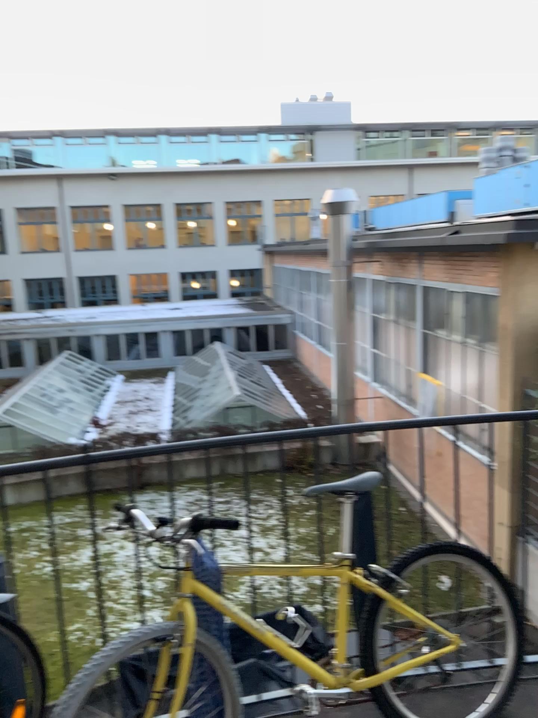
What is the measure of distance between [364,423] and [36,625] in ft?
4.11

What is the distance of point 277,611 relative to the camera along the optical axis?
6.23 ft

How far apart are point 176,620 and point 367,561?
2.20 ft

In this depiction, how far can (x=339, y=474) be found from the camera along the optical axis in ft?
6.89

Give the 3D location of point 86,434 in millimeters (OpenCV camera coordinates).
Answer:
(-585, 270, 1937)

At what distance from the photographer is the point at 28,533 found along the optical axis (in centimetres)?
188

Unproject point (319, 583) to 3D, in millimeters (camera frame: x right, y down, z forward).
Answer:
(170, 765, 1977)

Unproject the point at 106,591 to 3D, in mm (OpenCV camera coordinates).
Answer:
(-529, 789, 1967)

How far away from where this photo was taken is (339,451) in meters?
2.11

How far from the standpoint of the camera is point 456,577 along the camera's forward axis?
84.4 inches

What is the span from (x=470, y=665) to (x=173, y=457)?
1305mm

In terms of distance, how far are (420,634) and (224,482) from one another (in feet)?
2.69

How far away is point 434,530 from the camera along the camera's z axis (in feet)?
7.04

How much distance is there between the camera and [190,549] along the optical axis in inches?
70.6

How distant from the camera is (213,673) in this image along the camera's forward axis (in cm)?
189

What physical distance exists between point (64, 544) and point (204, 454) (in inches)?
20.4

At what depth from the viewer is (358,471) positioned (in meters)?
2.11
